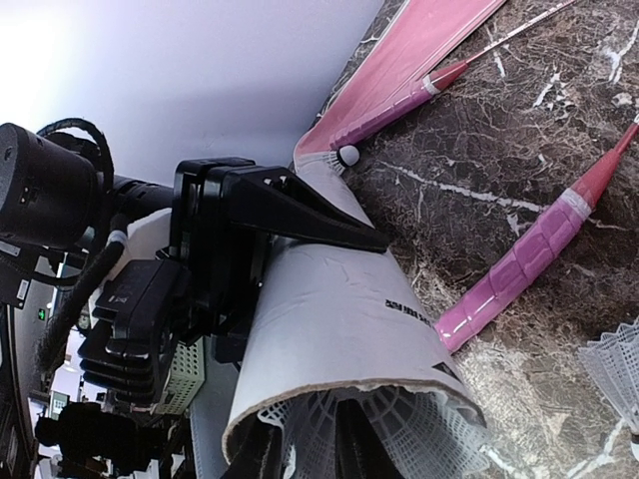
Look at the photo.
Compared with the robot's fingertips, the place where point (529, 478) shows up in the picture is lower.
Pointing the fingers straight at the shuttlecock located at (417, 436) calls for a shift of 35 millimetres right and 13 millimetres down.
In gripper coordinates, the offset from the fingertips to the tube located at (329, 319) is 5 millimetres right, 27 millimetres up and 13 millimetres forward.
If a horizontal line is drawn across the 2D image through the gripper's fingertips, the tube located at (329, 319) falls above it.
